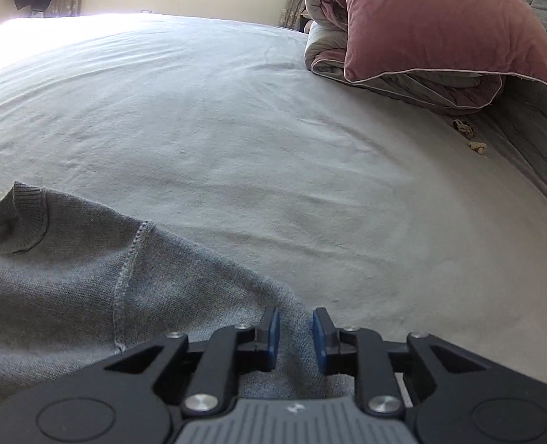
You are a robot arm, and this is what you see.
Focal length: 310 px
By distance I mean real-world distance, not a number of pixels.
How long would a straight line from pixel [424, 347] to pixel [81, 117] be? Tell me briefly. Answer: About 40.1 cm apart.
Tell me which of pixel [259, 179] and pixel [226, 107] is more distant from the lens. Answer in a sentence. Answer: That's pixel [226, 107].
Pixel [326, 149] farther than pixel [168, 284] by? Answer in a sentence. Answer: The gap is 17.1 cm.
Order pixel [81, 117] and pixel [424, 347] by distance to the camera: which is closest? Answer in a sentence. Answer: Pixel [424, 347] is closer.
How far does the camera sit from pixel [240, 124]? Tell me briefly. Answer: 35.3 cm or so.
